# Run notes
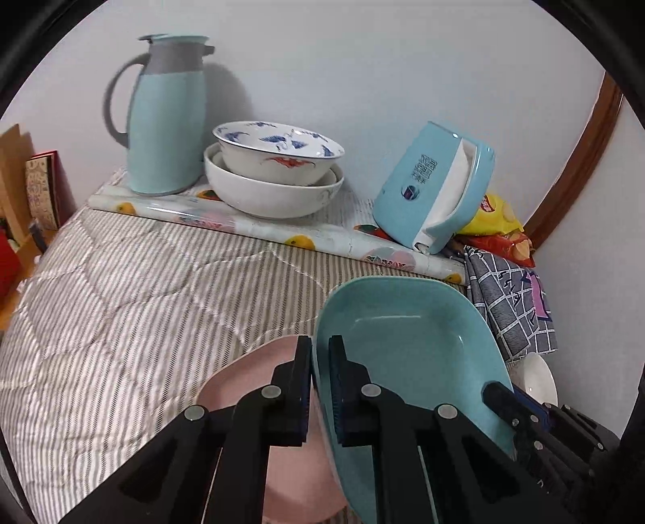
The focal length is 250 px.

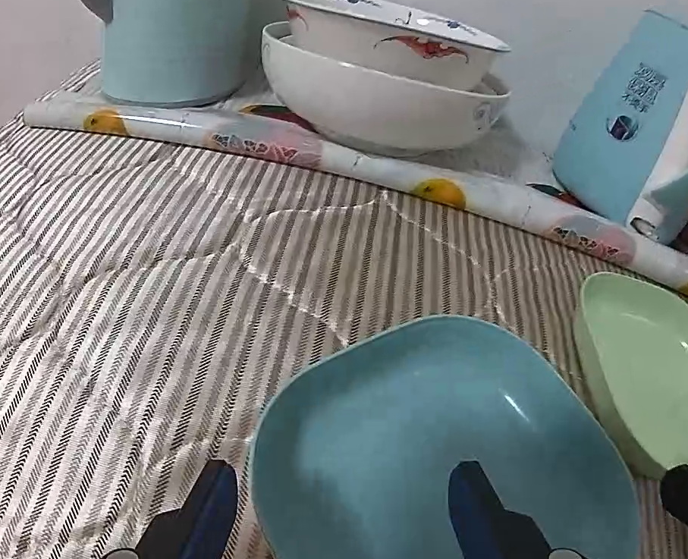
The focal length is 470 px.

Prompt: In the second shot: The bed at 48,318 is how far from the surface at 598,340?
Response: 31.6 cm

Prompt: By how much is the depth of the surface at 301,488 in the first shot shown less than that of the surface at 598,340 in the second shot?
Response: 11.9 cm

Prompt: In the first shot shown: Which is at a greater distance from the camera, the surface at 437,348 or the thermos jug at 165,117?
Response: The thermos jug at 165,117

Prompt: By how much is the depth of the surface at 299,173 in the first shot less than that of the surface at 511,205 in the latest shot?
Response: 4.8 cm

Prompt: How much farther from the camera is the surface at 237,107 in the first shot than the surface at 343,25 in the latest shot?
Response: 5.8 cm

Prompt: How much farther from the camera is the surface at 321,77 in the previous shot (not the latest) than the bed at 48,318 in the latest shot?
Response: 10.0 cm

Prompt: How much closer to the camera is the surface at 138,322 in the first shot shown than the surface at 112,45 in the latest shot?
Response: 12.1 cm

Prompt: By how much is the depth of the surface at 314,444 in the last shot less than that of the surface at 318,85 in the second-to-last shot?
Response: 13.9 cm

